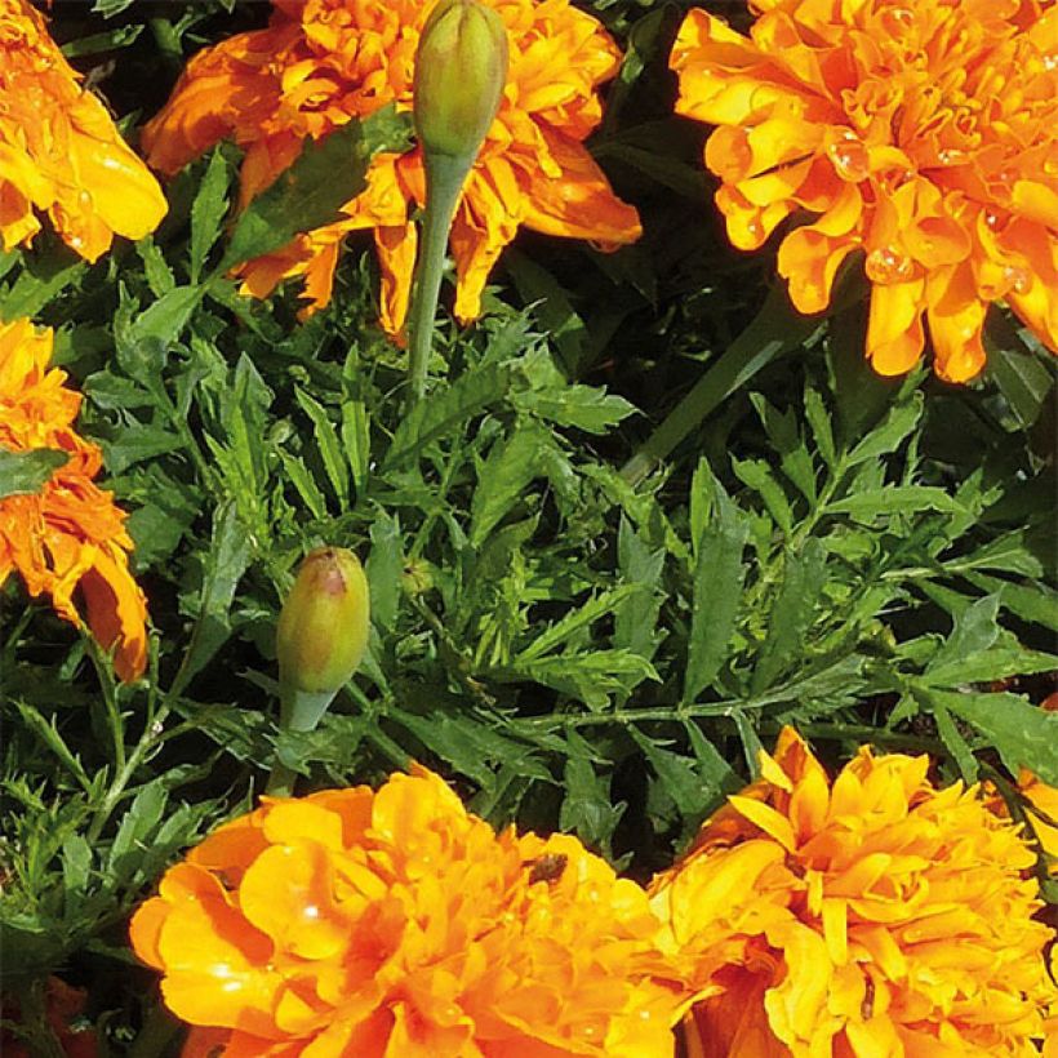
Query: Whats the length of the bud on stem at column 318, row 643
Measure in inches.
Result: About 1 inch.
Query: what length is the pointed leaflet at column 715, row 595
Measure in inches.
Result: About 1 inch.
